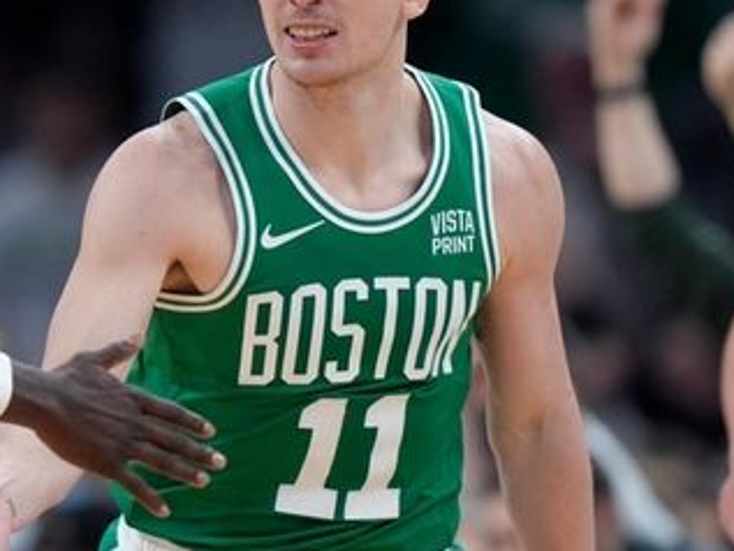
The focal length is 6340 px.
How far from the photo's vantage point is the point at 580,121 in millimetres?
27929

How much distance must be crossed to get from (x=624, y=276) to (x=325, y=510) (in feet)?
49.9

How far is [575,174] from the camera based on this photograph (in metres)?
27.9

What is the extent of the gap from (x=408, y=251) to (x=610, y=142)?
5.22m

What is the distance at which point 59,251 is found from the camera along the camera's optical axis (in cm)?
2770

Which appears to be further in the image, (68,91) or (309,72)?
(68,91)

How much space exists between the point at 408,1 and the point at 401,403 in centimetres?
92

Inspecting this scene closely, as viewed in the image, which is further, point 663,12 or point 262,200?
point 663,12

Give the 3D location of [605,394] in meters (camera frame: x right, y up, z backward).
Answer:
(0.99, -0.49, -26.26)

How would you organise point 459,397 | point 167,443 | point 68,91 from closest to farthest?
point 167,443 < point 459,397 < point 68,91

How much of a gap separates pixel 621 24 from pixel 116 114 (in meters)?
10.6

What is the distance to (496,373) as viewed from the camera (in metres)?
13.8

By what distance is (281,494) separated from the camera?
13.2 metres

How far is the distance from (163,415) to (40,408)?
0.23m

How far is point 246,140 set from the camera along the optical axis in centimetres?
1334

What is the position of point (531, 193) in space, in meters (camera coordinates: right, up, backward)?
(0.35, 0.18, -13.63)

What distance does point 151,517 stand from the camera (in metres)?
13.4

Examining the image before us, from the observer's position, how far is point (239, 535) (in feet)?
43.4

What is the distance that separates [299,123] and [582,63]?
1446 cm

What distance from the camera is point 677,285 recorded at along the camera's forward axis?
19.2m

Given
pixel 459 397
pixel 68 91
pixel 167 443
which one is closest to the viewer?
pixel 167 443

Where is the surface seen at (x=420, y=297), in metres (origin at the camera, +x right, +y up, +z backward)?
(0.11, -0.05, -13.19)

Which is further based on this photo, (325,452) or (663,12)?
(663,12)
